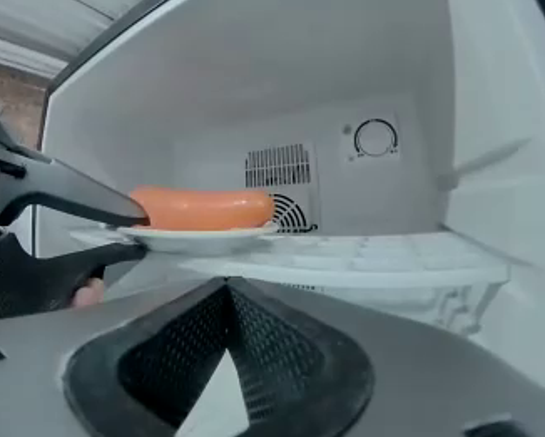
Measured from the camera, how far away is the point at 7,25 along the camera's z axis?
1146 mm

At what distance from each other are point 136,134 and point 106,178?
7.4 cm

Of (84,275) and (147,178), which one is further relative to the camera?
(147,178)

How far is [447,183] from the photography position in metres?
0.176

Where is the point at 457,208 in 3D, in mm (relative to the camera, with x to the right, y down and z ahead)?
(124, -1, 159)

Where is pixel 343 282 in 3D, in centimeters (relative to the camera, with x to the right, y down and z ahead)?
(3.1, 2.8, 11.2)

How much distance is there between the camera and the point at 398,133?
0.779ft

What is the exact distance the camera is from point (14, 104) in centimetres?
153.8

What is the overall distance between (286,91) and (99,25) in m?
2.753

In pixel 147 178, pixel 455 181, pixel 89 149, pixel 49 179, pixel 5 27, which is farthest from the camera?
pixel 5 27

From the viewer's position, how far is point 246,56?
6.23 inches

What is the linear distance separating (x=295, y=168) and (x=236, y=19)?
0.610 ft

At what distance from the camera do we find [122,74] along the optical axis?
163 millimetres

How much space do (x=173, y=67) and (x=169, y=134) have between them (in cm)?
16.7

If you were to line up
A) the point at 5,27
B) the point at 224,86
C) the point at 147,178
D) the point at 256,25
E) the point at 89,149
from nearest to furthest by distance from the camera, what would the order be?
1. the point at 256,25
2. the point at 224,86
3. the point at 89,149
4. the point at 147,178
5. the point at 5,27

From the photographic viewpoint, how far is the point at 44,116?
0.194m

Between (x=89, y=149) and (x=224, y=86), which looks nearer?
(x=224, y=86)

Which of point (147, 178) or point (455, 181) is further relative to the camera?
point (147, 178)

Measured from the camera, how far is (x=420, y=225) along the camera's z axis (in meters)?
0.239

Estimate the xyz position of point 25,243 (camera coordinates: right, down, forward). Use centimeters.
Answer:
(-25.7, 4.4, 19.9)

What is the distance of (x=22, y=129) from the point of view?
65.80 inches

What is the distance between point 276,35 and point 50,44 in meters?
3.286
